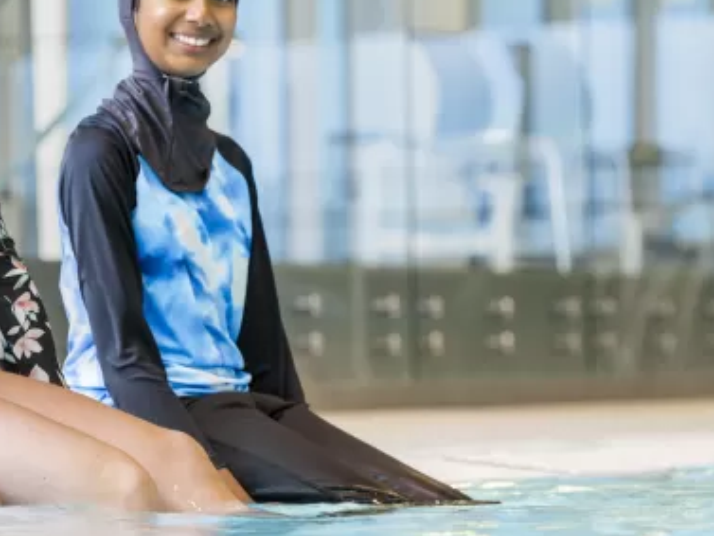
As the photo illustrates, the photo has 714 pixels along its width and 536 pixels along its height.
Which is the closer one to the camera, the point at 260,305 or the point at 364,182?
the point at 260,305

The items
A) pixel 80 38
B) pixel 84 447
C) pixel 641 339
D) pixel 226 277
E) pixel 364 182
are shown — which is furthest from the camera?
pixel 641 339

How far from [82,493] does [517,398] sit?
22.3 ft

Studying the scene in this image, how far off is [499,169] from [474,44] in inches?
24.6

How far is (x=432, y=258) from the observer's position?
9.63m

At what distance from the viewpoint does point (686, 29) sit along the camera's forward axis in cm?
1167

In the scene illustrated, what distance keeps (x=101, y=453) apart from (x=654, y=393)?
7.90m

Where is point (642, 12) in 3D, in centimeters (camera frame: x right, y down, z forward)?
(158, -141, 1130)

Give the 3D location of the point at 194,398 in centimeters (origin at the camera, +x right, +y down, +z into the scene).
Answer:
(-31, 25, 389)

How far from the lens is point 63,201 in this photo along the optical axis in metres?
3.92

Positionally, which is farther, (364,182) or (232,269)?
(364,182)

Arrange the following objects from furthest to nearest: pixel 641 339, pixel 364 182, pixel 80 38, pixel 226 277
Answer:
pixel 641 339, pixel 364 182, pixel 80 38, pixel 226 277

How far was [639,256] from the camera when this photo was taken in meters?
11.0

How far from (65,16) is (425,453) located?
259 centimetres

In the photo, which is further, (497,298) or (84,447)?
(497,298)

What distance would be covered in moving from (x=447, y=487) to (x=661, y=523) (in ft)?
1.62

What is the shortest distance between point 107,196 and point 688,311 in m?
7.87

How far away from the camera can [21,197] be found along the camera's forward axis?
24.0 feet

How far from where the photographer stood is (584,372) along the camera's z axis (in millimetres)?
10519

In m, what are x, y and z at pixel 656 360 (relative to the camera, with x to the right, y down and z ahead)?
(1.60, 0.50, 11.06)

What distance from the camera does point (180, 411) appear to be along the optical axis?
377 centimetres

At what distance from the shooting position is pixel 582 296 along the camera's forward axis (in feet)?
34.6

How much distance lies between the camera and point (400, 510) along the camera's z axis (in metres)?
3.67
